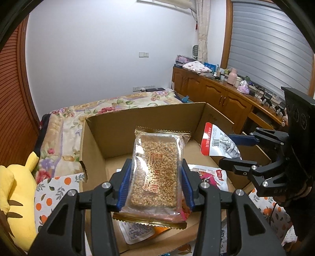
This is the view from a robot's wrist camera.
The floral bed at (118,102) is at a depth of 1120 mm.
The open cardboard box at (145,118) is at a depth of 263 mm.
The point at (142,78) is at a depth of 1911 mm.
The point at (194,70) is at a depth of 1511 mm.
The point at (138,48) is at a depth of 1556 mm.
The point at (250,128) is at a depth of 1241 mm.
